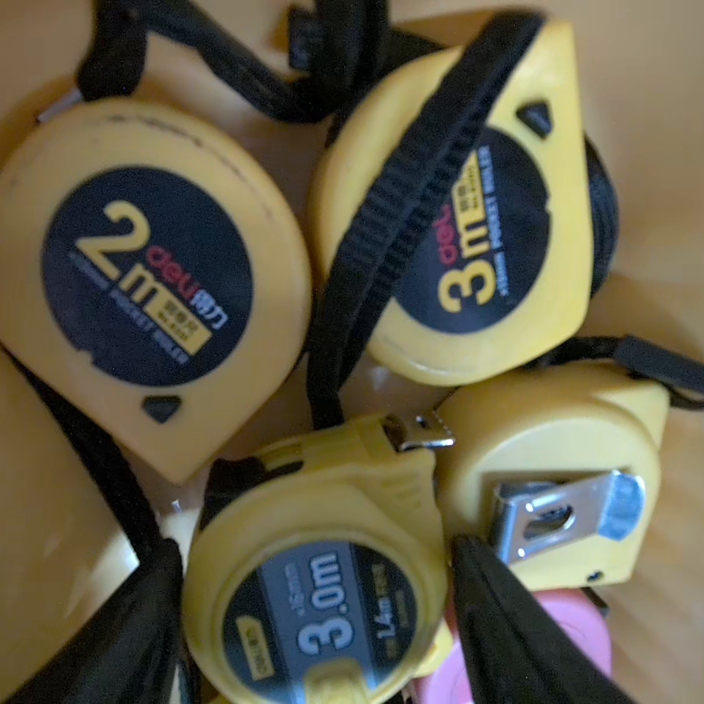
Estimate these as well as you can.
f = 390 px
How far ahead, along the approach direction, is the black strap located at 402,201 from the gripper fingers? 0.9 cm.
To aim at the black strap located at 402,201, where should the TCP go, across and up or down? 1.6 cm right; 7.7 cm up.
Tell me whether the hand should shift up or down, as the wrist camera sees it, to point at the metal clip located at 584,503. Up.
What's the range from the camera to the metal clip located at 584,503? 9.2 cm.
